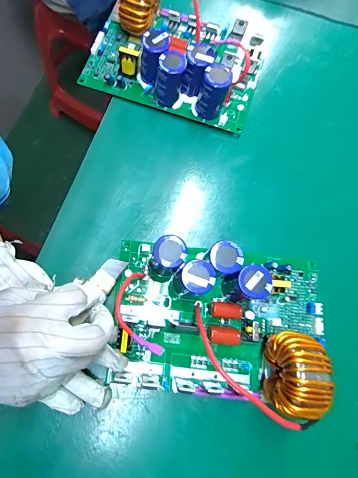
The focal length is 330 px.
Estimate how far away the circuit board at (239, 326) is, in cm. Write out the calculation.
Edge pixels: (115, 307), (331, 361)
Physical size ≈ 19.5 cm
Size in pixels = √((331 − 115)² + (361 − 307)²) = 223 px
Depth = focal length × physical size / size in pixels = 330 × 19.5 / 223 = 28.9 cm
